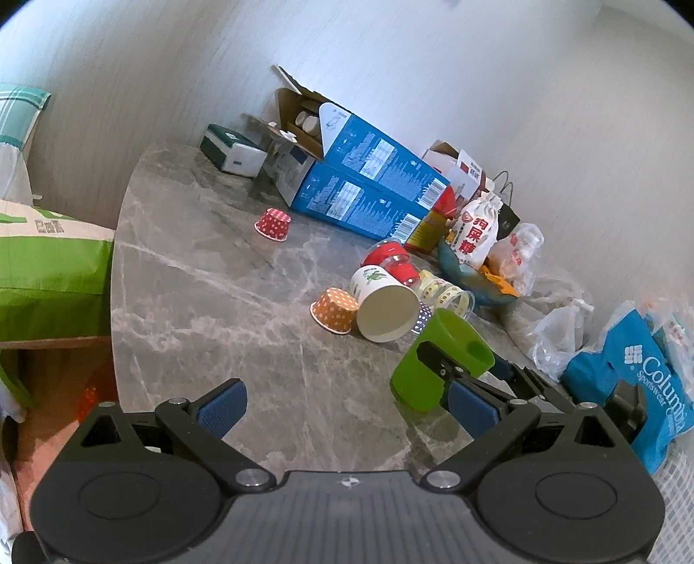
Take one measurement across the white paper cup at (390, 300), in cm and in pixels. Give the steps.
Actual span ~ 6.3 cm
Opposite edges: (359, 308), (416, 295)
Span in pixels = sqrt((416 - 359)**2 + (308 - 295)**2) = 58 px
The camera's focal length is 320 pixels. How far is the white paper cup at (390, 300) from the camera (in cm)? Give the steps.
Depth = focal length * actual span / span in pixels = 320 * 6.3 / 58 = 34.8 cm
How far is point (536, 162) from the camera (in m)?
1.01
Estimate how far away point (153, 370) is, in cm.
18.2
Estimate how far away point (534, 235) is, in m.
0.66
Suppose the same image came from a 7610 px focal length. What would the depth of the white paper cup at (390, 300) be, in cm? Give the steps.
Depth = focal length * actual span / span in pixels = 7610 * 6.3 / 58 = 826.6 cm
